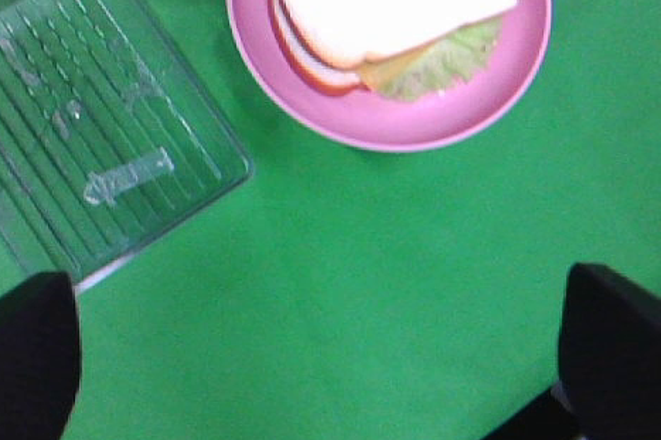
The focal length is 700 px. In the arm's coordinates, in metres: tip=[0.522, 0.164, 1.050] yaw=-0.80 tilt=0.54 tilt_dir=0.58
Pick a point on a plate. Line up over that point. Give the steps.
Plate: at (367, 120)
Spot straight below the gripper: (246, 267)
Gap right in the image ~ 0.074 m
Gap up in the image ~ 0.093 m
Image right, in the arm's axes = (cos(yaw), sin(yaw)) = (cos(-0.80), sin(-0.80)) = (0.697, -0.717)
Image up, in the arm's axes = (-sin(yaw), cos(yaw)) = (0.717, 0.697)
Move = gap right * image right + gap up * image up = 0.074 * (0.697, -0.717) + 0.093 * (0.717, 0.697) = (0.118, 0.012) m
Goal = tip + move = (0.522, 0.164) + (0.118, 0.012) = (0.640, 0.176) m
Length of the move = sqrt(0.118**2 + 0.012**2) = 0.119 m
Lined up already (within 0.02 m)? 0.119 >= 0.02, so no
